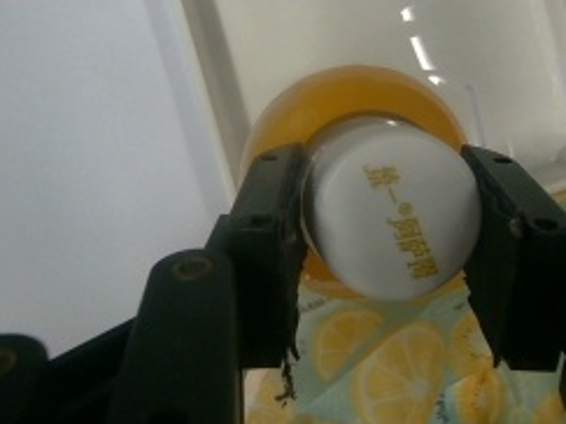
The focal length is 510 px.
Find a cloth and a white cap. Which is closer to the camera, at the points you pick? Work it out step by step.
Cloth: pixel (401, 383), depth ~ 19.1 cm
White cap: pixel (390, 196), depth ~ 9.1 cm
Compare the depths: 9.1 < 19.1
Answer: white cap
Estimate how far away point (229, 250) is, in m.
0.077
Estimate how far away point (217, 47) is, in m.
0.257
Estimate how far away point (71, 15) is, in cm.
24.8
